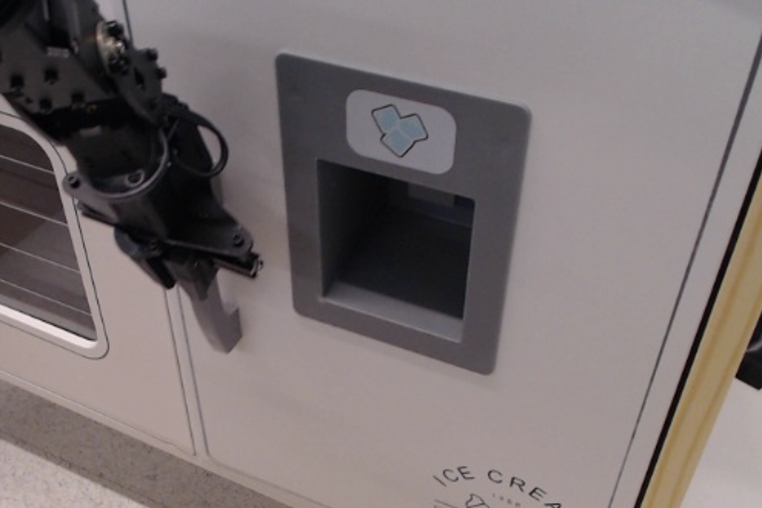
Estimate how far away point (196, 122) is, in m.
0.399
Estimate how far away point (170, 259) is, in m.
0.479
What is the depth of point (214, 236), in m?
0.424
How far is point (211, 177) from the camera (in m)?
0.429
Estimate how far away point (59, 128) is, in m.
0.368
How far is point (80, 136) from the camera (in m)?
0.358
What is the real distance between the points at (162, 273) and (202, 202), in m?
0.060
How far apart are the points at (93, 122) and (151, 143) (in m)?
0.026
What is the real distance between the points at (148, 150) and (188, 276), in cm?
8.6
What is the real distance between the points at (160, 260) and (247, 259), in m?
0.072
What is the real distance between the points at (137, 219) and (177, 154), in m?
0.040
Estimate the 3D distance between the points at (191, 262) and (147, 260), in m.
0.032
